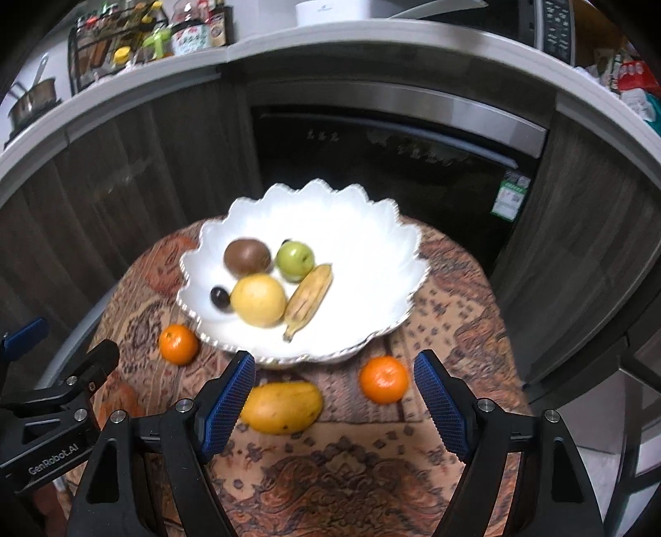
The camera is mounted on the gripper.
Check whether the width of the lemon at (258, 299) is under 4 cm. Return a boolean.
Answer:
false
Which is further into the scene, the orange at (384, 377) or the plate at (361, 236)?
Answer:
plate
